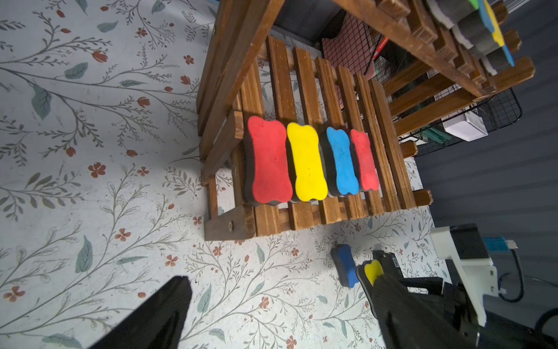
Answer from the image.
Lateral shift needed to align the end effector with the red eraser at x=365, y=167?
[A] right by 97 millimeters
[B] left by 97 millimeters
A

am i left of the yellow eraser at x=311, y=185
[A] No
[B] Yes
B

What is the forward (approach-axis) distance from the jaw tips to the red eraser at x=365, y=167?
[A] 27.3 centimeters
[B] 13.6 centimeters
B

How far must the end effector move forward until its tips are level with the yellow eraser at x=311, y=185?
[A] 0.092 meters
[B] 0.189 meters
A

